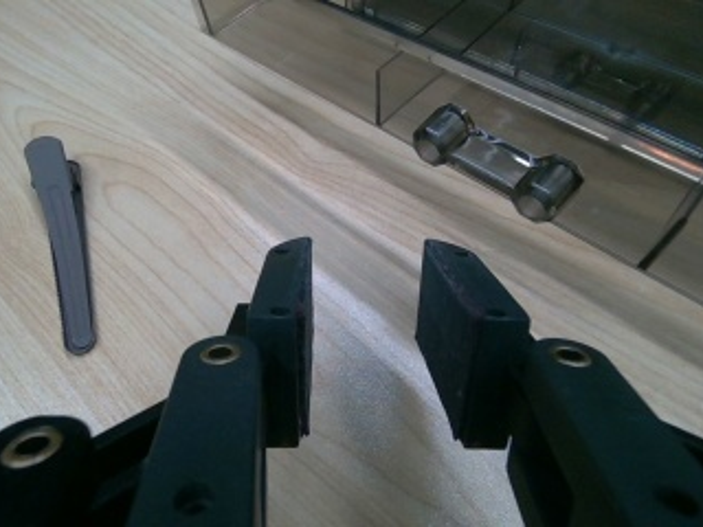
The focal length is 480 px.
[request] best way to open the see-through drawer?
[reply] pull gently on its handle
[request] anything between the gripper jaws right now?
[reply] no, they're open and empty
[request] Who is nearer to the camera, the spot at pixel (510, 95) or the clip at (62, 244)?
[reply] The spot at pixel (510, 95).
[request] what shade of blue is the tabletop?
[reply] it isn't blue, it's light wood grain
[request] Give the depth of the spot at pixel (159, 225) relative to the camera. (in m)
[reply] 0.149 metres.
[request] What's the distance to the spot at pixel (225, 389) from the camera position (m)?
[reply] 0.061 metres.
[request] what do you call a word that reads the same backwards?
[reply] a palindrome
